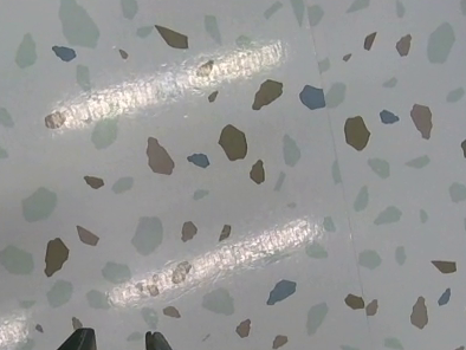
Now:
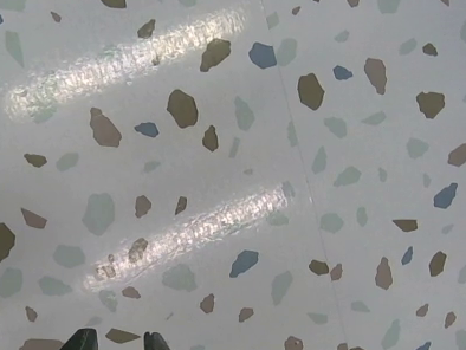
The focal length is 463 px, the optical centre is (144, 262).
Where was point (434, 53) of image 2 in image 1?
out of view
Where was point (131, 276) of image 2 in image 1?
[173, 296]
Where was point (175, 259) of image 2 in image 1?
[216, 283]
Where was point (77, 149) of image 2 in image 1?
[132, 174]
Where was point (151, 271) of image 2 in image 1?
[192, 293]
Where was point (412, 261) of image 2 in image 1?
[449, 303]
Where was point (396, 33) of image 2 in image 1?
[444, 82]
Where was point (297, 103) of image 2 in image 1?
[343, 143]
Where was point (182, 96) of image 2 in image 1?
[234, 131]
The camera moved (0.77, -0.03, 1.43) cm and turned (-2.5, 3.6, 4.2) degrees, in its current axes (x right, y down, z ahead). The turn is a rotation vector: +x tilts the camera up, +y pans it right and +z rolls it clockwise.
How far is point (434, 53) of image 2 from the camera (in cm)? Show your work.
Same point in image 1: out of view, so can't triangulate
Depth by eye ≈ 25.3 cm
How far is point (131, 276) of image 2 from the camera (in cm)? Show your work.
Same point in image 1: (173, 296)
Lens distortion: small
Without the rotation = (173, 296) rotated by (2.5, -3.6, -4.2) degrees = (146, 275)
Parallax in x = 146 - 131 = 15 px
Pixels from centre = 146 - 144 = 2 px
Depth = (focal length * move right - pixels from centre * move ahead) / parallax = (463 * 0.77 - 2 * 1.43) / 15 = (356.51 - 2.86) / 15 = 353.65 / 15 = 23.6 cm
